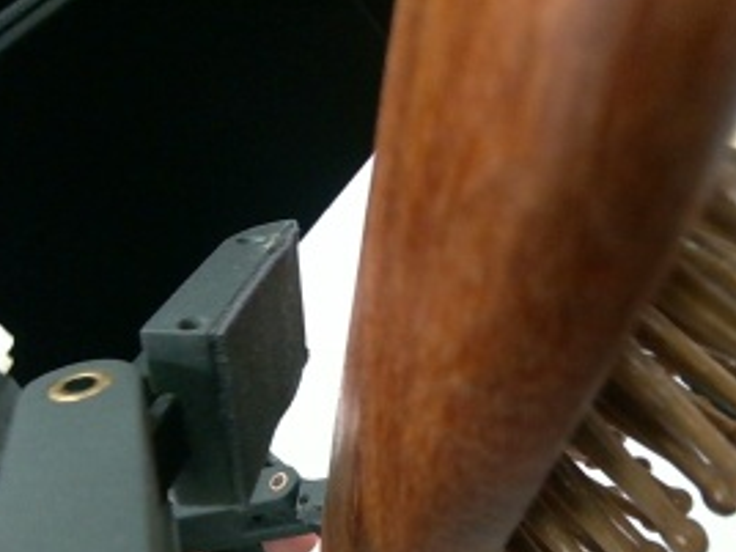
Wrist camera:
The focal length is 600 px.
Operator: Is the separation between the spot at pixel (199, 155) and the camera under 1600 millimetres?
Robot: Yes
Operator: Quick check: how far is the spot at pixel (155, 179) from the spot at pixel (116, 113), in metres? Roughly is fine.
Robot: Estimated: 0.13 metres.
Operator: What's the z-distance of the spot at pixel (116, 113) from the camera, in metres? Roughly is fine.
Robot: About 1.11 metres.
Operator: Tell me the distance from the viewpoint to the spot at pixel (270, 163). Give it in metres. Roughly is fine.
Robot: About 1.28 metres.
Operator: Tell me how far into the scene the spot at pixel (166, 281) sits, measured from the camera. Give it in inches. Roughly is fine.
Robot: About 48 inches from the camera.
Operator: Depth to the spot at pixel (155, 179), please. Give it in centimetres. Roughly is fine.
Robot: 117 centimetres.
